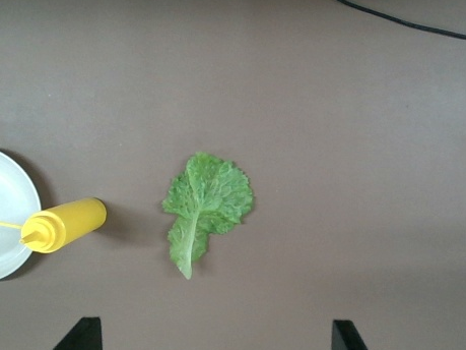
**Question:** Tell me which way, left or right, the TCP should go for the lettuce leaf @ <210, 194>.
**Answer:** left

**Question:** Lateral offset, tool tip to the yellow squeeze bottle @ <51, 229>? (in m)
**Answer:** left by 0.198

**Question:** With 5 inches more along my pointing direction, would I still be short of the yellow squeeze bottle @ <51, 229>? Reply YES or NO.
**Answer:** YES

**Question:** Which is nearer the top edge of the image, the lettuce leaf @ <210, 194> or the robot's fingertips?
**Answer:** the lettuce leaf @ <210, 194>

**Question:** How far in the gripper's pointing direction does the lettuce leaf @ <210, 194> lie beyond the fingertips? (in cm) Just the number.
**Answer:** 39.3

